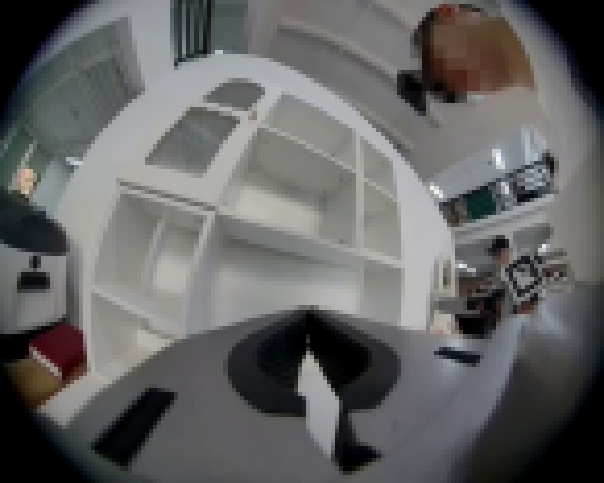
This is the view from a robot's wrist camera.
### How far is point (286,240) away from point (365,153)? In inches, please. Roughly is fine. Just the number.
27

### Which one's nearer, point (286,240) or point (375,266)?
point (286,240)

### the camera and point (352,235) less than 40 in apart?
Yes.

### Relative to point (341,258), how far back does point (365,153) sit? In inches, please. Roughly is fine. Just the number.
7

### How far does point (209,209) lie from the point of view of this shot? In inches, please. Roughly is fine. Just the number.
11

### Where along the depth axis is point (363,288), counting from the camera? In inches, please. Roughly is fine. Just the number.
27

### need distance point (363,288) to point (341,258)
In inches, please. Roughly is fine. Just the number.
12

